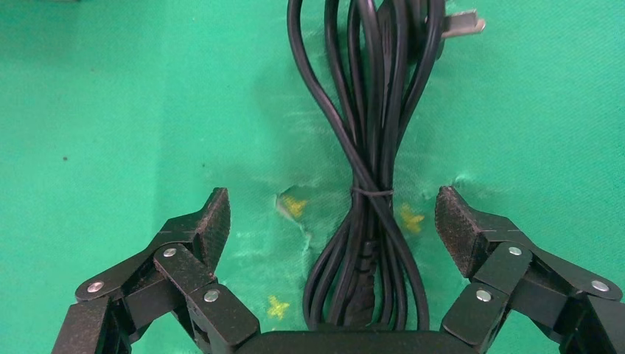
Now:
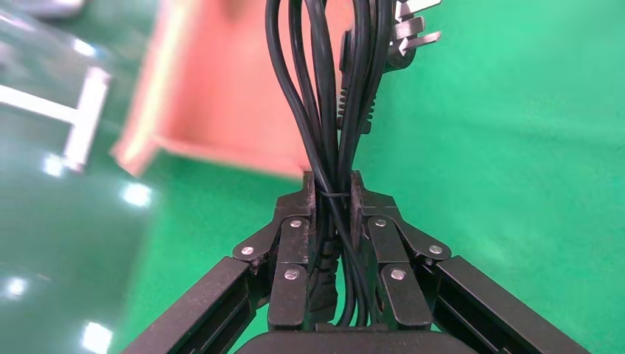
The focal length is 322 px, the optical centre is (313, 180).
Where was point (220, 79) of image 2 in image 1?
out of view
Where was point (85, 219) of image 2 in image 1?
out of view
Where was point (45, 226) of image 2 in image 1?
out of view
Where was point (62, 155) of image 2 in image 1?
out of view
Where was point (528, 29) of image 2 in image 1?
out of view
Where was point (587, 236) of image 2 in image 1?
[492, 45]
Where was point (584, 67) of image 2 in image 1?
out of view
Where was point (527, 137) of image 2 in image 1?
out of view
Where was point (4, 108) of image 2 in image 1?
out of view
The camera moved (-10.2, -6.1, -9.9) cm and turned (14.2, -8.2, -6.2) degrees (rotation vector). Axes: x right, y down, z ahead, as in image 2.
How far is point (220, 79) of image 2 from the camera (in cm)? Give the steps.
Match in image 1: out of view, so can't triangulate
Depth by eye ≈ 36.5 cm
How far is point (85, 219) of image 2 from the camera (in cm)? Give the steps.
Match in image 1: out of view, so can't triangulate
Depth by eye ≈ 48.8 cm
